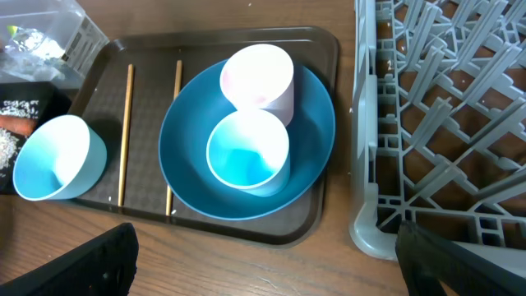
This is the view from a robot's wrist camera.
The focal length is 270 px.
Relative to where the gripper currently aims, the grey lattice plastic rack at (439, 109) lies 15.7 cm right and 0.4 cm up.
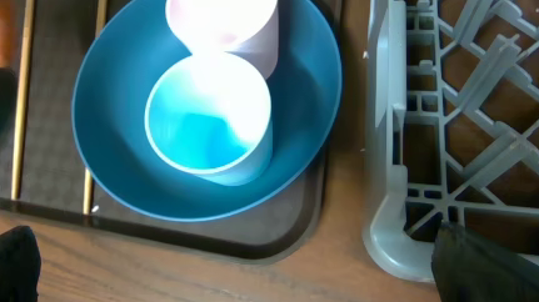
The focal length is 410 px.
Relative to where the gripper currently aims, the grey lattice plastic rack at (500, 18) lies 20.3 cm right and 0.9 cm up.
